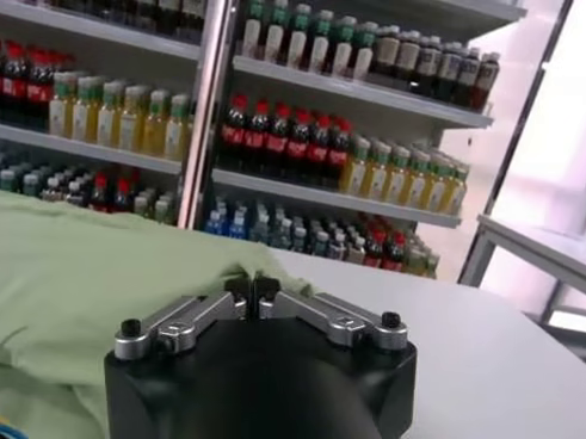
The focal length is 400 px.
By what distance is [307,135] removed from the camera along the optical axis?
133.8 centimetres

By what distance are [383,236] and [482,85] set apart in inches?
23.79

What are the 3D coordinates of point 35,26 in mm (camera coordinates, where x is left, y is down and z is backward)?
(938, -701, -1367)

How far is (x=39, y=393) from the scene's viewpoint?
0.220m

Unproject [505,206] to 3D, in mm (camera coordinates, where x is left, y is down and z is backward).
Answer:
(-1124, -65, -2190)

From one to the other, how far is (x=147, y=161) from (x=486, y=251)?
43.59 inches

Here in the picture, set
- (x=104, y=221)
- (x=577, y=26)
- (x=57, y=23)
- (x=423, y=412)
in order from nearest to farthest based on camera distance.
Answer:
1. (x=423, y=412)
2. (x=104, y=221)
3. (x=57, y=23)
4. (x=577, y=26)

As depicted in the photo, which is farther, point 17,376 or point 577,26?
point 577,26

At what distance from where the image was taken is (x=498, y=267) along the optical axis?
2.265m

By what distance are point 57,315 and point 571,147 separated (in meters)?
2.475

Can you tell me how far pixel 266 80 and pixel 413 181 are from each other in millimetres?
656

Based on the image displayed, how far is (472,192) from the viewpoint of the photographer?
1.477m

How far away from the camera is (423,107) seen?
4.377ft

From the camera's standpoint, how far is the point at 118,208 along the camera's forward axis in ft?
4.206

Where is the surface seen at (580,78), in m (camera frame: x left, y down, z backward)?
(-1.382, -0.681, -2.020)

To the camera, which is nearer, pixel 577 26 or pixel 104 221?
pixel 104 221

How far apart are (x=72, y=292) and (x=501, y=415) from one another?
35.3cm

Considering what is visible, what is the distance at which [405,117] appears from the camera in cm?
167.3

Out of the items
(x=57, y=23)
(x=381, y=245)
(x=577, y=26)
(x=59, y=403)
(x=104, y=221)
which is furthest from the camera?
(x=577, y=26)

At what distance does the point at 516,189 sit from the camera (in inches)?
85.26

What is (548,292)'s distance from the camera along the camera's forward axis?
2324 mm

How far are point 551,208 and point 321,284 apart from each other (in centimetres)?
222.3

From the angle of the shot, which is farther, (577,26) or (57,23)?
(577,26)
